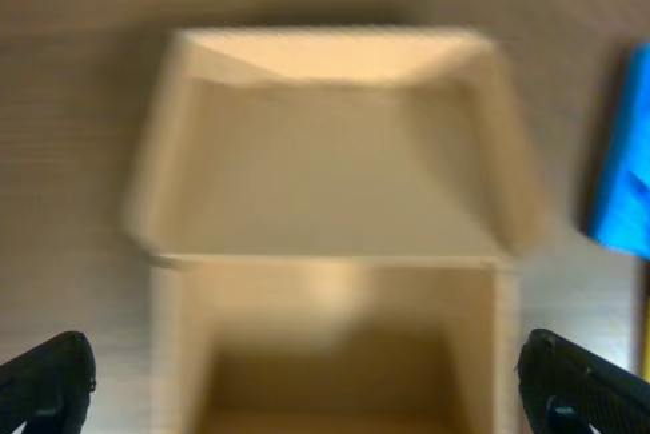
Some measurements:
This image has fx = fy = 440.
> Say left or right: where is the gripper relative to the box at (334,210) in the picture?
left
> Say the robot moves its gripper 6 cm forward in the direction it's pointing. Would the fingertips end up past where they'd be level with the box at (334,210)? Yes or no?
no
